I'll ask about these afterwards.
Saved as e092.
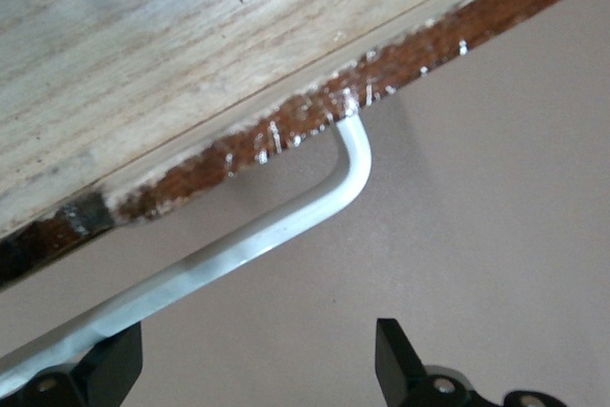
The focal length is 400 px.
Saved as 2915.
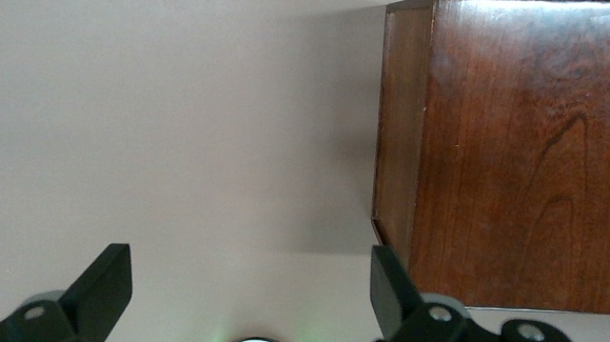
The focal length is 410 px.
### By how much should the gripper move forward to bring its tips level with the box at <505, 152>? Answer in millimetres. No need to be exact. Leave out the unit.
259

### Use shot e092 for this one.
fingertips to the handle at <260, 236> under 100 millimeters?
yes

